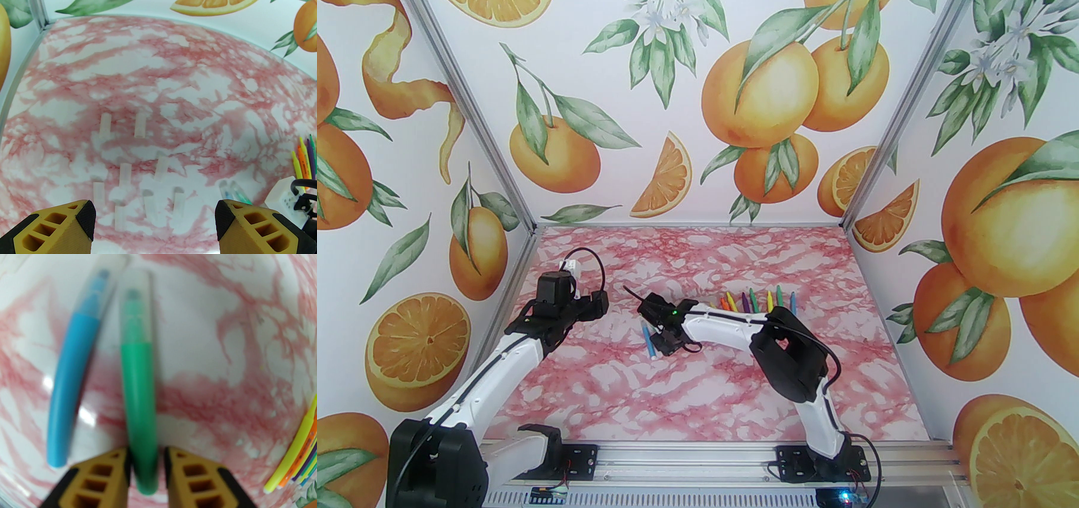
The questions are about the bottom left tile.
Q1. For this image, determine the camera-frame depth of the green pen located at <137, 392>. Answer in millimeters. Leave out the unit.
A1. 74

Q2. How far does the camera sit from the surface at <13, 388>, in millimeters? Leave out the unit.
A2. 82

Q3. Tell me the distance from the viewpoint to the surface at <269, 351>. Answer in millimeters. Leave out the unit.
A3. 89

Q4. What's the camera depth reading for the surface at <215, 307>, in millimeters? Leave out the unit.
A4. 82

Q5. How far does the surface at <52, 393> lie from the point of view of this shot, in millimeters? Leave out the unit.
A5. 73

